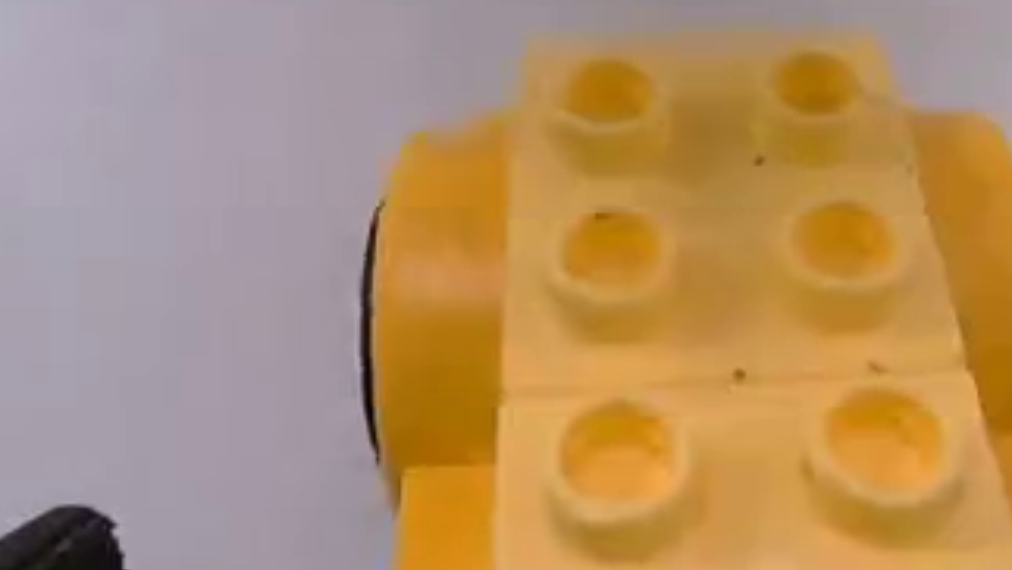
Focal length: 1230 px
distance from camera to the block seen at (715, 192) in cm?

I'd say 9.4 centimeters.

Does the block seen at (715, 192) fit in 6 centimeters of space side to side? (Y/N)

Y.

